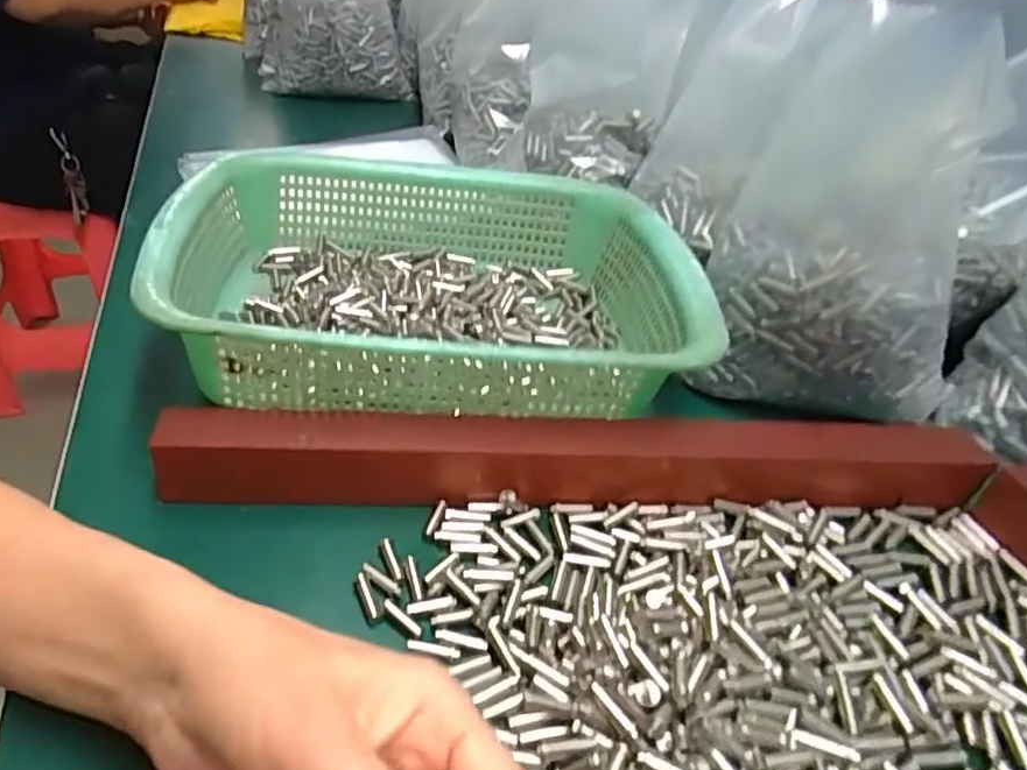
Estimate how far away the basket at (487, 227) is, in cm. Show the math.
Opposite edges: (130, 282), (719, 301)
Actual span: about 35.5 cm
Span in pixels = sqrt((719 - 130)^2 + (301 - 282)^2) = 589 px
Focal length: about 690 px
Distance from the camera = focal length * actual span / span in pixels = 690 * 35.5 / 589 = 41.6 cm
